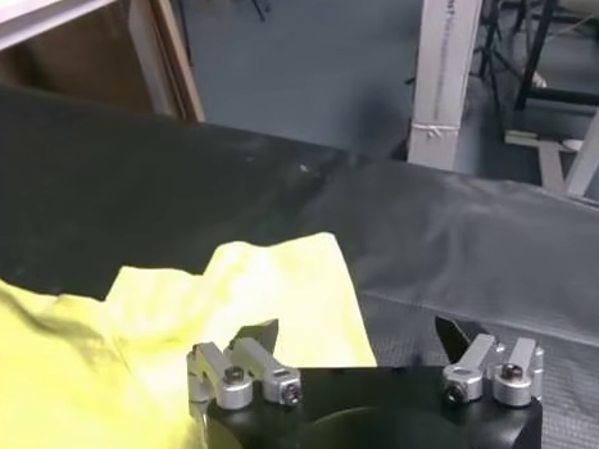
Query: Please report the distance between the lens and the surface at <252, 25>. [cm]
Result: ~286.8 centimeters
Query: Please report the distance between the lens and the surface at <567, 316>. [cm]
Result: ~24.3 centimeters
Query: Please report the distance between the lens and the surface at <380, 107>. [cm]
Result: ~201.4 centimeters
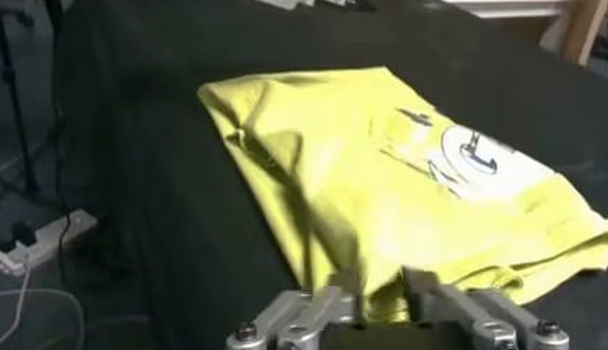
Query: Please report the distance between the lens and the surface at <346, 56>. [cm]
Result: ~56.1 centimeters
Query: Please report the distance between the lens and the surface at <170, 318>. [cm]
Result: ~25.3 centimeters
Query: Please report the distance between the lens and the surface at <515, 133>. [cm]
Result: ~43.0 centimeters
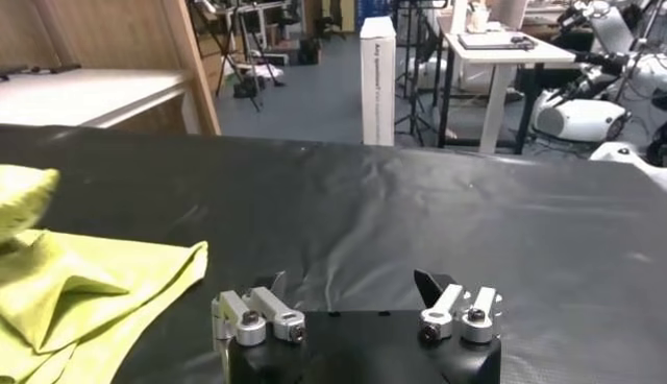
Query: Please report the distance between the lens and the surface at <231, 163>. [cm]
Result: ~58.5 centimeters
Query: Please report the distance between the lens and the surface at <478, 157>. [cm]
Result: ~55.7 centimeters
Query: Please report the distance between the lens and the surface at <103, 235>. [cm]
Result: ~43.2 centimeters
